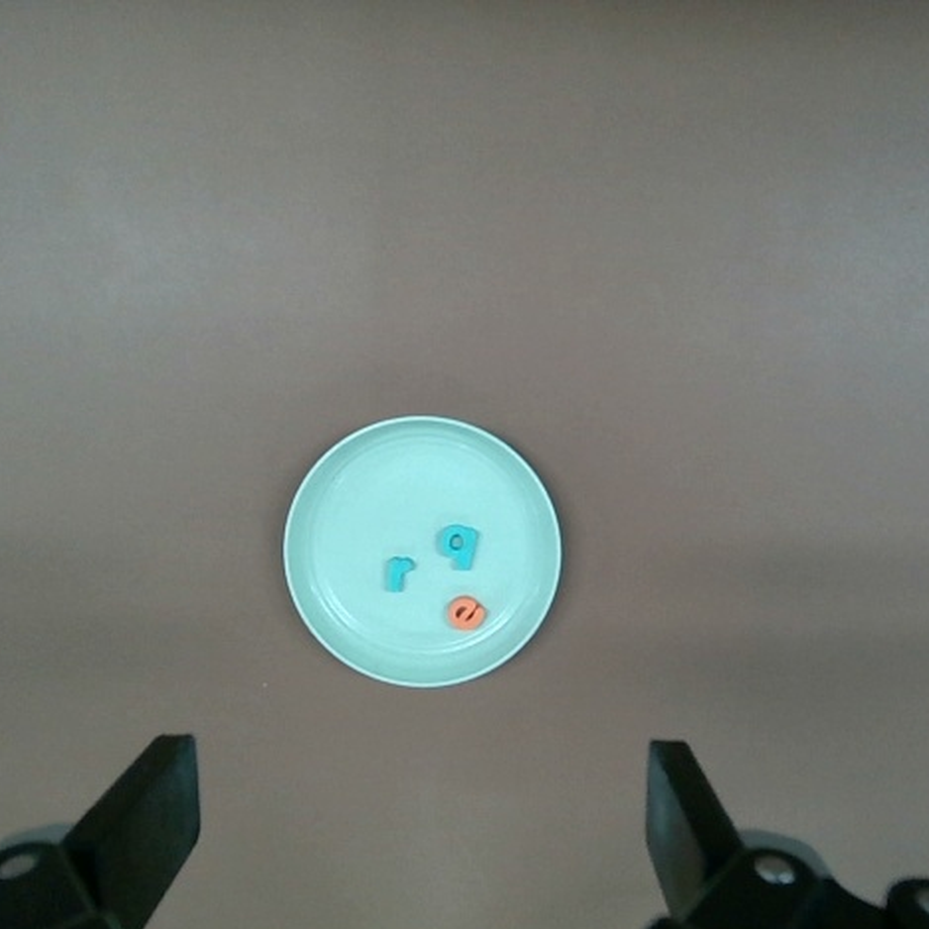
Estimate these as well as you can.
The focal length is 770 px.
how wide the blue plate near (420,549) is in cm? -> 19.7 cm
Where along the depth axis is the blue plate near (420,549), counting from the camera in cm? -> 57.0 cm
